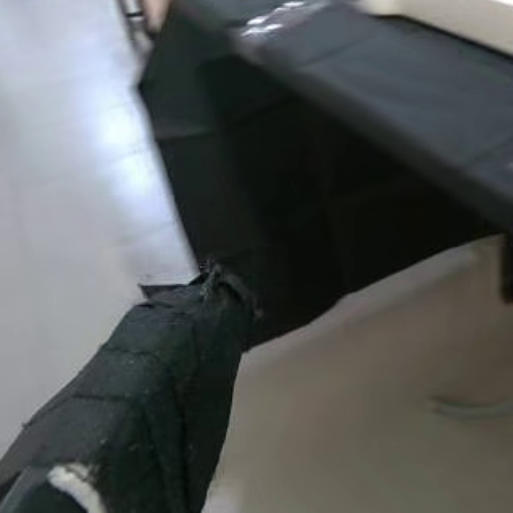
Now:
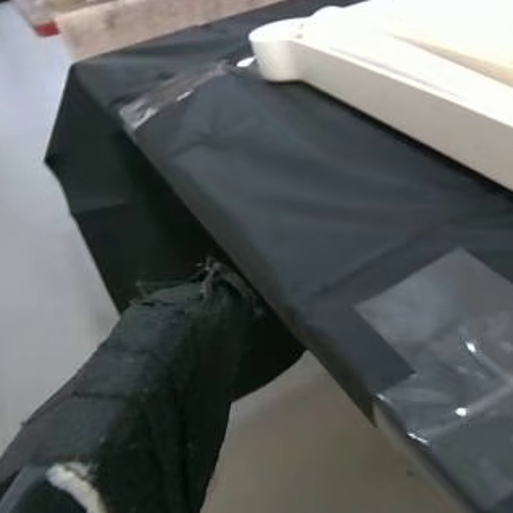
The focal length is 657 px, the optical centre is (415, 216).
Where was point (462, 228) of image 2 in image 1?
out of view
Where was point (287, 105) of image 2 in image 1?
[394, 33]
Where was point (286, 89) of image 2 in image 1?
[389, 21]
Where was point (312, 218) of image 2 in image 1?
[449, 108]
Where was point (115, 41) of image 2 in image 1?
out of view
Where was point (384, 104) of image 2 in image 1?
[493, 29]
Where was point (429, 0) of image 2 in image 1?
out of view
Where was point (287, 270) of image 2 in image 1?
[440, 140]
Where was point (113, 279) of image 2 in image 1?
[181, 205]
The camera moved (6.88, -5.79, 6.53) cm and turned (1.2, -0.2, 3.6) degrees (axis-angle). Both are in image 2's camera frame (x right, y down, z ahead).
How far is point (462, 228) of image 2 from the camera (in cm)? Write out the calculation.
In image 1: out of view, so can't triangulate
Depth by eye ≈ 29.9 cm
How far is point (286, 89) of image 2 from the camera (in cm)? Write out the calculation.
In image 1: (389, 21)
Lens distortion: small
Corrected for the turn = (389, 21) rotated by (-1.2, 0.2, -3.6) degrees = (380, 38)
Parallax in x = 380 - 286 = 94 px
Pixels from centre = 380 - 415 = -35 px
Depth = (focal length · move right - pixels from centre · move ahead) / parallax = (657 · 6.88 - (-35) · 6.53) / 94 = (4520.16 - (-228.55)) / 94 = 4748.71 / 94 = 50.5 cm
